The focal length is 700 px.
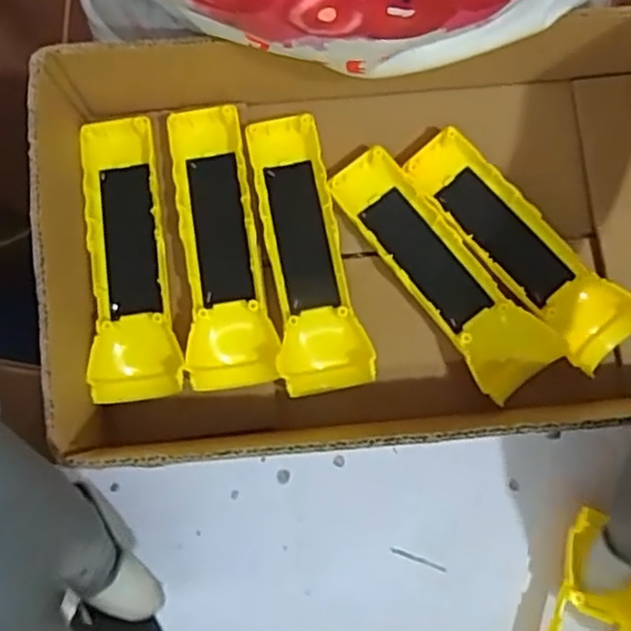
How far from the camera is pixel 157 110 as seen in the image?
0.418 metres

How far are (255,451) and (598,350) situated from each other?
21.8 cm

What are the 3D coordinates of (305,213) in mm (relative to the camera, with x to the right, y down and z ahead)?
(-6, -63, 422)

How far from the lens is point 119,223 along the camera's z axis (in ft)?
1.360

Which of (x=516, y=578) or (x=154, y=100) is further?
(x=154, y=100)

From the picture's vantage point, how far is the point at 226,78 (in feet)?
1.364

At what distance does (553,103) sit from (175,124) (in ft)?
0.783

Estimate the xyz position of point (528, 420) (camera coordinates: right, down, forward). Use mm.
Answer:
(105, 51, 350)

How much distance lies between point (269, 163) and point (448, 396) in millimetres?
175

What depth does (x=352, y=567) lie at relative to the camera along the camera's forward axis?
1.196 feet

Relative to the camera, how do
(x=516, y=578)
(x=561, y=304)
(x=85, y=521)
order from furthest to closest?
1. (x=561, y=304)
2. (x=516, y=578)
3. (x=85, y=521)

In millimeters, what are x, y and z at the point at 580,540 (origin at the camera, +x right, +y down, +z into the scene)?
(126, 107, 344)

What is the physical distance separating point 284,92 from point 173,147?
0.265 ft

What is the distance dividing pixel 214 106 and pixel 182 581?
265 millimetres

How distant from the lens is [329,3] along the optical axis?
0.280 m

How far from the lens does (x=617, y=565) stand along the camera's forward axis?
1.086ft

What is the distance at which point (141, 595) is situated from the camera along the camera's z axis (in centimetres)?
30.4

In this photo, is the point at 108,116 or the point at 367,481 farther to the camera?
the point at 108,116

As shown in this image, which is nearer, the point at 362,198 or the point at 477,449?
the point at 477,449

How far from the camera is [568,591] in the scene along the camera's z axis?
1.132ft

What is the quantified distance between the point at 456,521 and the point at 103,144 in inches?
11.45

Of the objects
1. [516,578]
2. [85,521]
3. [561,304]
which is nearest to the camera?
[85,521]

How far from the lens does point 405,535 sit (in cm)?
36.9
